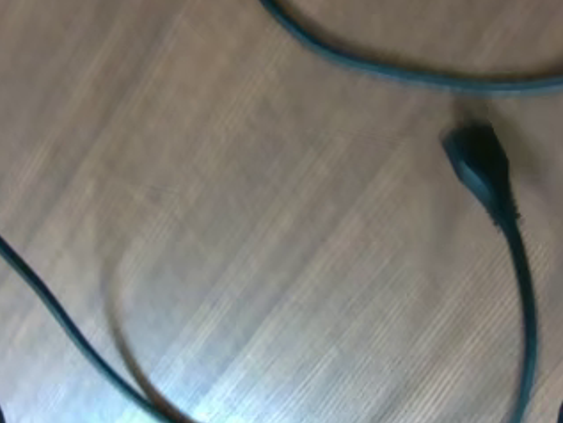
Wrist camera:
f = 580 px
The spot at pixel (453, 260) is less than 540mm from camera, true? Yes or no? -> Yes
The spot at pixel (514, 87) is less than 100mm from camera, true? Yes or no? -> No
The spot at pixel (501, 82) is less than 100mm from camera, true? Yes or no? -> No
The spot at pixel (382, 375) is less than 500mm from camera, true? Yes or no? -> Yes
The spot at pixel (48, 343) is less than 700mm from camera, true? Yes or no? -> Yes
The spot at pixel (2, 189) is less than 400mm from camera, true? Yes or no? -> Yes
